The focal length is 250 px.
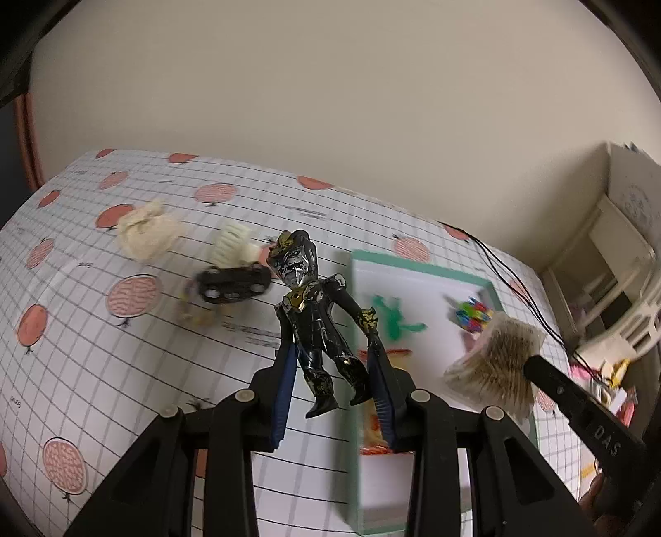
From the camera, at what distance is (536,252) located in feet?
1.62

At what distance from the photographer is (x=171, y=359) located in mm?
196

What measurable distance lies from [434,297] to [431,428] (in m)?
0.28

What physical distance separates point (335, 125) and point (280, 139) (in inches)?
4.33

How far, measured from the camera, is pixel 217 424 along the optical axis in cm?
6.2

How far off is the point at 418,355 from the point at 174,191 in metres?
0.43

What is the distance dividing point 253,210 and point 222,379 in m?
0.25

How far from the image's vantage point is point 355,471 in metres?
0.16

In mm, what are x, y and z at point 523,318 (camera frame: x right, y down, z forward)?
(346, 61, 352)

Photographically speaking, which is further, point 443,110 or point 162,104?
point 162,104

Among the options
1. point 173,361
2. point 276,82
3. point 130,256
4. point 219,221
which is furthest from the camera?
point 276,82

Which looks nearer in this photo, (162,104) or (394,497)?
(394,497)

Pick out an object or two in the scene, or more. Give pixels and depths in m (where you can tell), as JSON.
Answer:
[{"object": "fruit-print tablecloth", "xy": [83, 351]}, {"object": "green lizard toy", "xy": [393, 320], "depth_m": 0.274}, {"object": "bag", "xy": [496, 364], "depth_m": 0.152}, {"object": "crumpled cream cloth", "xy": [147, 236], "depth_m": 0.239}, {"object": "black toy car", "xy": [231, 285], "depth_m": 0.225}, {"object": "teal tray", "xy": [417, 267], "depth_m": 0.322}]

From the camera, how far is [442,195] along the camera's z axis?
1.508ft

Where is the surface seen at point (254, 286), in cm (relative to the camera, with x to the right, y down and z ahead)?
(-7.0, 0.2, 22.9)

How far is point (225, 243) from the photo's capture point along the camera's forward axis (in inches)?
9.69

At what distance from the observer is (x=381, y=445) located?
0.589ft

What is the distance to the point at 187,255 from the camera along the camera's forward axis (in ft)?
0.90
